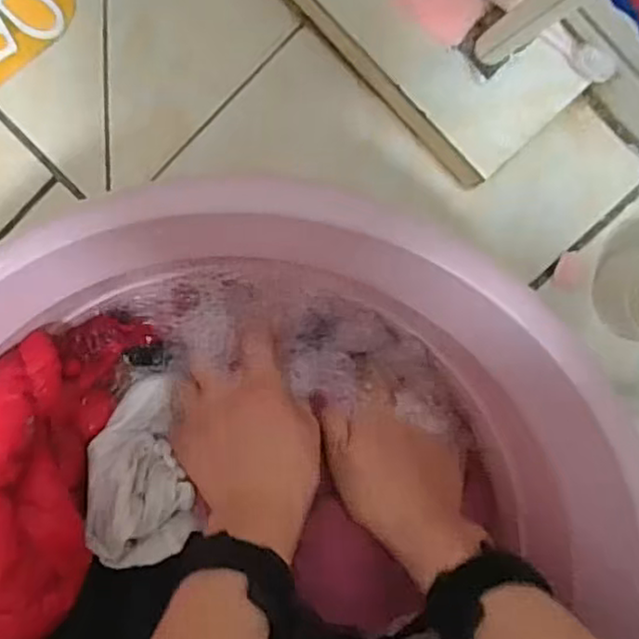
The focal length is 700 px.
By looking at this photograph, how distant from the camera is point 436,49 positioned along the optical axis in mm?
492

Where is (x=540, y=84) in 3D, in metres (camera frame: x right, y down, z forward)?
(0.141, -0.154, 0.506)

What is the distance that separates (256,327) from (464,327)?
0.422 feet

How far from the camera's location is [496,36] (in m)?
0.492

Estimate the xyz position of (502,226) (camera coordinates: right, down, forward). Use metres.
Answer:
(0.128, -0.067, 0.549)

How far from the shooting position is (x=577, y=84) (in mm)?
508

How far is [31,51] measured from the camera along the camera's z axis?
0.500m

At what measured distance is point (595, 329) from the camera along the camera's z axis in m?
0.563

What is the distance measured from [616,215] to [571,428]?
230 millimetres

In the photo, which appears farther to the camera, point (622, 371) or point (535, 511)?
point (622, 371)

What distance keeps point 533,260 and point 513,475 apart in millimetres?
170

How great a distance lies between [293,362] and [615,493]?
18.7cm

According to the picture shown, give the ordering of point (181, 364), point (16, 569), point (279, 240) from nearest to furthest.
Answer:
1. point (16, 569)
2. point (279, 240)
3. point (181, 364)

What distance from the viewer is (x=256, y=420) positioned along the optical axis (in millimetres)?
426

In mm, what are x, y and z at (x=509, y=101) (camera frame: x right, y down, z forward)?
(122, -144, 506)

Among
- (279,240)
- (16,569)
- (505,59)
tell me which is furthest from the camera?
(505,59)

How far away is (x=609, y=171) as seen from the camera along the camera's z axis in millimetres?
557

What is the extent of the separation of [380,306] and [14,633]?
11.14 inches

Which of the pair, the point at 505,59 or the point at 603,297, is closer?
the point at 505,59

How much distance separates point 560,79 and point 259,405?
0.966ft

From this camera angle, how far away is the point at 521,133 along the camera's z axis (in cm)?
50.9

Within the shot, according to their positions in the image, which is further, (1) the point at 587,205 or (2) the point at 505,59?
(1) the point at 587,205

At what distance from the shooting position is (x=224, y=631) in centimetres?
30.0
